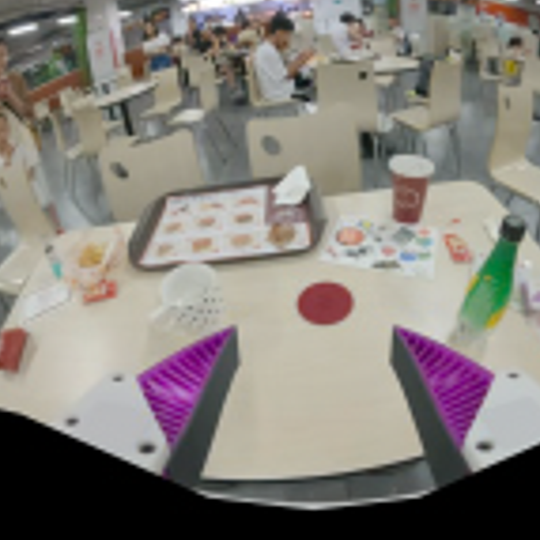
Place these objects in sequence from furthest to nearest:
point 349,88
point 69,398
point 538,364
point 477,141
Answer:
1. point 477,141
2. point 349,88
3. point 69,398
4. point 538,364

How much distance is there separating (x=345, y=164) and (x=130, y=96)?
231.4cm

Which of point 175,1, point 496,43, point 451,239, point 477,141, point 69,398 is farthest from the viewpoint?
point 175,1

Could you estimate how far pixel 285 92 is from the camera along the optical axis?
234.1 cm

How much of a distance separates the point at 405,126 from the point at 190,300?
186.0cm

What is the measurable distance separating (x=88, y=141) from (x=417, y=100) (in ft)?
8.603

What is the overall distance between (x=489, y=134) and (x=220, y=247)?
3.176 m

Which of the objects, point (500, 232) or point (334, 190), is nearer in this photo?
point (500, 232)

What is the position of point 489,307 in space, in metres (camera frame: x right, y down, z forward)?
(0.270, 0.060, 0.349)

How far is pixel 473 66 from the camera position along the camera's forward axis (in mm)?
4720

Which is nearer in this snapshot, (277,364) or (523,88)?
(277,364)

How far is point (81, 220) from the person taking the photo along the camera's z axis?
2.319 metres

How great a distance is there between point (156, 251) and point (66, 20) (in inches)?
293.07

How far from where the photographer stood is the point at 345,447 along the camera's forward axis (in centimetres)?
35.9

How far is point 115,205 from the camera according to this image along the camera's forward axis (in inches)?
39.74

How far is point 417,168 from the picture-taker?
1.896 feet

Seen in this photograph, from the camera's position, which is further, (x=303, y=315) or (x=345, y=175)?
(x=345, y=175)

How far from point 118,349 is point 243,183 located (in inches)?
20.95

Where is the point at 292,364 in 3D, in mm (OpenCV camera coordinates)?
(29, 138, 466)

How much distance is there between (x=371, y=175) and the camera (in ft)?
7.242

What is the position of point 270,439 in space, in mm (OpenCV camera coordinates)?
(-7, 221, 385)

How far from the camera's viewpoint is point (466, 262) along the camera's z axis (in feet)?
1.767

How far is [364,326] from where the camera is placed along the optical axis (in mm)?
491
